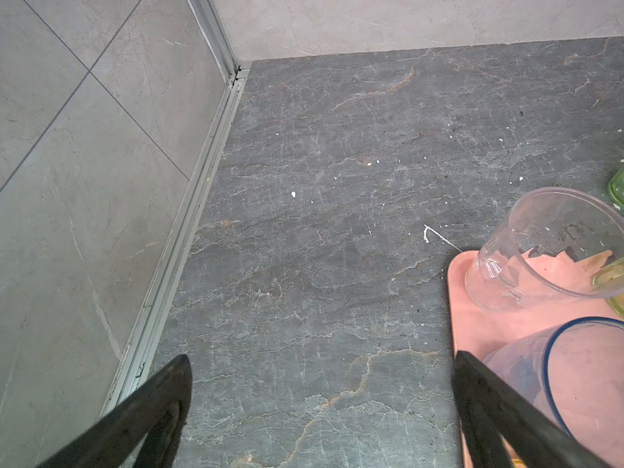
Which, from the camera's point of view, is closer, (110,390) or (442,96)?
(110,390)

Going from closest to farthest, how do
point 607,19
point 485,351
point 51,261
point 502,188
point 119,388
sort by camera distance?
1. point 485,351
2. point 51,261
3. point 502,188
4. point 119,388
5. point 607,19

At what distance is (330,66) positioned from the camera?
52.2 centimetres

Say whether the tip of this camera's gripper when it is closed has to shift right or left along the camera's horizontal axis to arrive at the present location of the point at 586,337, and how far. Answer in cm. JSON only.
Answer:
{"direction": "right", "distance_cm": 19.0}

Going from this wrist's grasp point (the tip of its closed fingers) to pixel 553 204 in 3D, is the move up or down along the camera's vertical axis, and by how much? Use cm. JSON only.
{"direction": "up", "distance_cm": 7.0}

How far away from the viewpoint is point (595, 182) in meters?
0.34

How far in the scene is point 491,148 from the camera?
0.38m

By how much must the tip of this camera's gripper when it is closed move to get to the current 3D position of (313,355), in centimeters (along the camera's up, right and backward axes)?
(-8.8, -0.1, -22.3)

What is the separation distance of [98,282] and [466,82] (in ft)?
2.12

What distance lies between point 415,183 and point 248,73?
0.42 m

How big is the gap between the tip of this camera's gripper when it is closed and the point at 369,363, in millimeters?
236

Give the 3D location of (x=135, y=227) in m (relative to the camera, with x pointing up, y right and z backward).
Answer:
(0.011, -0.272, -0.416)

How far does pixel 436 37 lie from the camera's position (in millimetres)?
495

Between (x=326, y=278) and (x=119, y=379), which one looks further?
(x=119, y=379)

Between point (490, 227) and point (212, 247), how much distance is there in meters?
0.39

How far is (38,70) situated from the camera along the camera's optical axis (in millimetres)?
282

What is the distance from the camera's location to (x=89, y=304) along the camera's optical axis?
0.36 meters

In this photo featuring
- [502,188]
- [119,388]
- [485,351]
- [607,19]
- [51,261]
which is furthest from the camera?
[607,19]

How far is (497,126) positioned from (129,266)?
1.988 ft

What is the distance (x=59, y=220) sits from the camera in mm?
315

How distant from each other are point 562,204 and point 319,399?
0.965 feet

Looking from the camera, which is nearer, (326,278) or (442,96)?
(326,278)

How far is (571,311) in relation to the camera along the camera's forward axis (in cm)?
28.4

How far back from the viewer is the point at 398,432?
0.904ft

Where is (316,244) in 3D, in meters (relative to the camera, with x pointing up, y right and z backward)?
(-0.013, 0.007, -0.374)

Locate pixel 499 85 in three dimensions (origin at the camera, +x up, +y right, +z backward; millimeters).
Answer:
(241, 325, -429)

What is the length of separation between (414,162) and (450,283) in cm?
18.2
